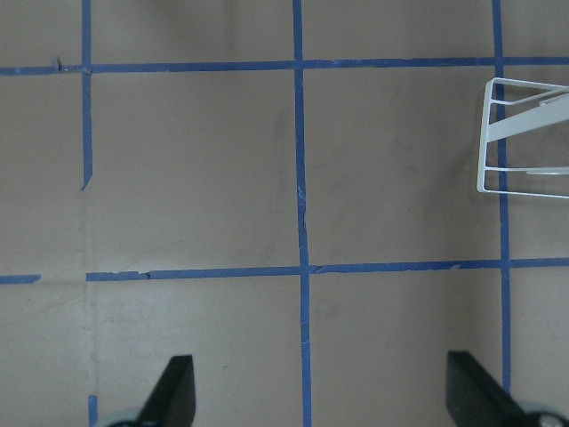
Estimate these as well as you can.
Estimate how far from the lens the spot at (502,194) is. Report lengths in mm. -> 487 mm.
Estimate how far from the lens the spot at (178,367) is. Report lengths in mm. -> 134 mm.
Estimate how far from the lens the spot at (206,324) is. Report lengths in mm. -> 478 mm.
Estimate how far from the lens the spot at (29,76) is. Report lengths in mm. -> 469 mm.
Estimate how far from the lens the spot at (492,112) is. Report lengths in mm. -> 486 mm.
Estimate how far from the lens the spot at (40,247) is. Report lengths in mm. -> 471 mm.
